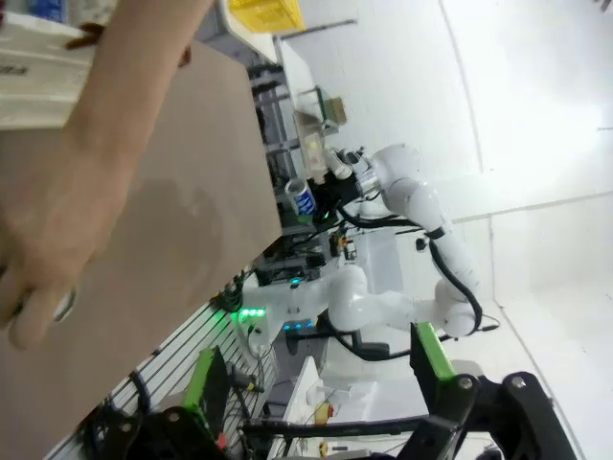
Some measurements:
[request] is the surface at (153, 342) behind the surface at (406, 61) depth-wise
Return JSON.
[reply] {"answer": false}
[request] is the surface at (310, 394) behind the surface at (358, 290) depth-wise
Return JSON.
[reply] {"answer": true}
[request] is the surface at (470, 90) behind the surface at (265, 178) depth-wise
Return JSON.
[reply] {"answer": true}
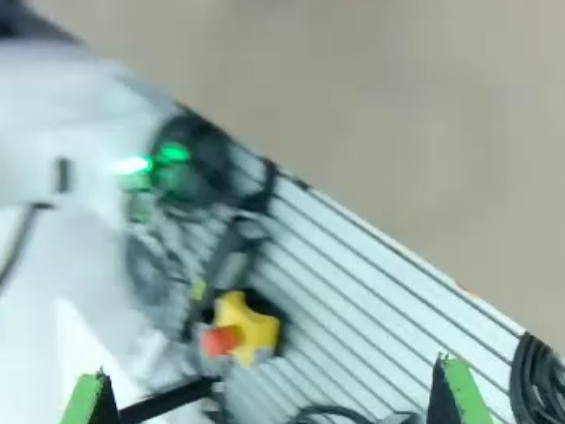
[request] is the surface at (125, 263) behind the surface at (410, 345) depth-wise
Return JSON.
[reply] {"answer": true}
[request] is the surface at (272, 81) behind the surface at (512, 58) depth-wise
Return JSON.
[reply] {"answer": true}
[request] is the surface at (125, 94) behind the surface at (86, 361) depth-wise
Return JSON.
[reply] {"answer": false}
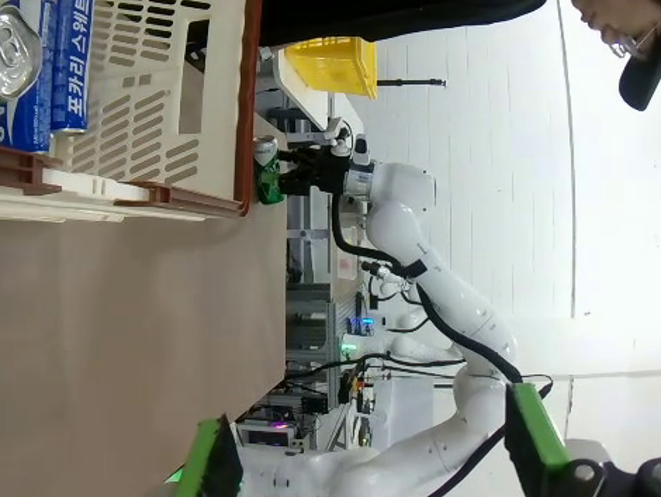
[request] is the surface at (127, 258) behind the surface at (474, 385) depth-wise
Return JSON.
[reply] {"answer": false}
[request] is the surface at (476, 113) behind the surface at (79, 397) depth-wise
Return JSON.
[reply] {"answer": true}
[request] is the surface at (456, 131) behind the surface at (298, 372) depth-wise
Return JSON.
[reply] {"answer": true}
